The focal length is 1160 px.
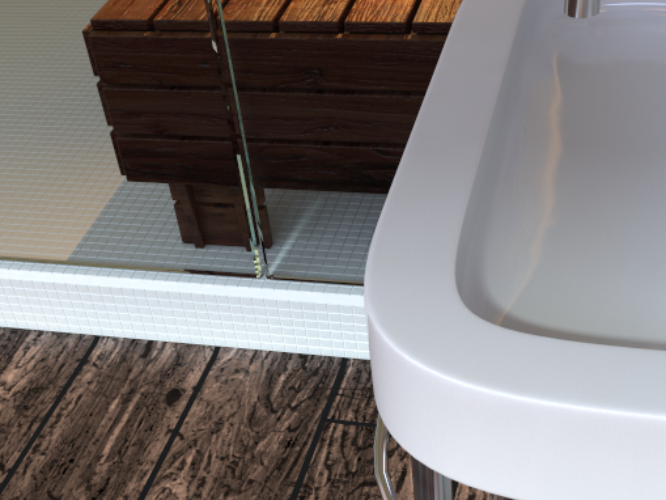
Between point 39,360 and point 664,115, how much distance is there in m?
1.24

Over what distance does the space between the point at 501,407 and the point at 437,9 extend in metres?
0.91

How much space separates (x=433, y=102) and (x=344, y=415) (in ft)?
3.06

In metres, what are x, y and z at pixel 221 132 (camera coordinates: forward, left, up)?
(1.62, 0.16, 0.16)

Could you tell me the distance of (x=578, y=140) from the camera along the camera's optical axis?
0.92m

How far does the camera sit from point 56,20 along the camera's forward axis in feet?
5.11

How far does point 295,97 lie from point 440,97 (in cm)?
71

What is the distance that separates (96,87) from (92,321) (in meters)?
0.45

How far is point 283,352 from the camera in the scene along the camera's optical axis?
185 centimetres

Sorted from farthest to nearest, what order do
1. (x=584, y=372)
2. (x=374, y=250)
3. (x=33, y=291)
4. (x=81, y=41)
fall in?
(x=33, y=291) > (x=81, y=41) > (x=374, y=250) > (x=584, y=372)

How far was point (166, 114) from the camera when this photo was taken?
162 centimetres

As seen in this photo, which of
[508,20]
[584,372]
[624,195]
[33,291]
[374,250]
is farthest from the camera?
[33,291]

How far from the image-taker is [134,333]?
1.90 m

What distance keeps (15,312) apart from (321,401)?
1.85 feet

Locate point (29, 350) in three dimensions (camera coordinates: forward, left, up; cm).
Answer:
(191, 51, -17)

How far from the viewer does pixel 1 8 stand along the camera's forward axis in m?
1.57

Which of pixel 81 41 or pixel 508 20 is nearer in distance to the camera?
pixel 508 20

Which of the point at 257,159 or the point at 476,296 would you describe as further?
the point at 257,159

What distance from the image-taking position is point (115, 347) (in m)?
1.90

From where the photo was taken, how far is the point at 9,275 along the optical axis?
188cm

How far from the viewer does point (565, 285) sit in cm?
76

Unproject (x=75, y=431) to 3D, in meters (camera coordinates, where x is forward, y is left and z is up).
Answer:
(1.74, 0.39, -0.28)

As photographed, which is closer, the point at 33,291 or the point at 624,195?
the point at 624,195
